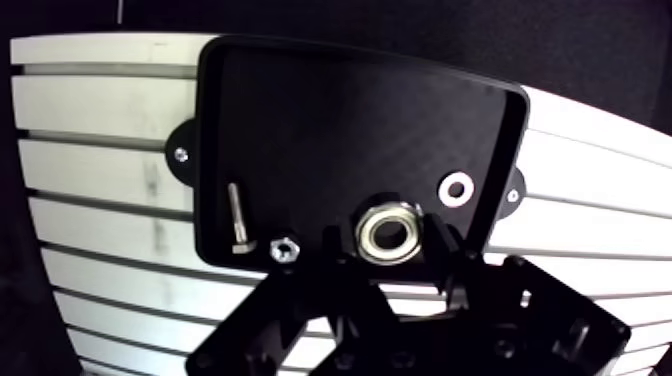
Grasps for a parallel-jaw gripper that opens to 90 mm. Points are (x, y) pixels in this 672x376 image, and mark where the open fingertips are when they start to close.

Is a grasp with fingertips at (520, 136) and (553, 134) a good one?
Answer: No

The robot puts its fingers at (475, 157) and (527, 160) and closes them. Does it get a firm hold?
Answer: Yes

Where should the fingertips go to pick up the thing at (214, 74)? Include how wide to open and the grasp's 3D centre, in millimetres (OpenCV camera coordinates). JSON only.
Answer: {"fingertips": [[183, 112], [232, 115]], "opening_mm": 31, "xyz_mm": [-67, -46, 218]}

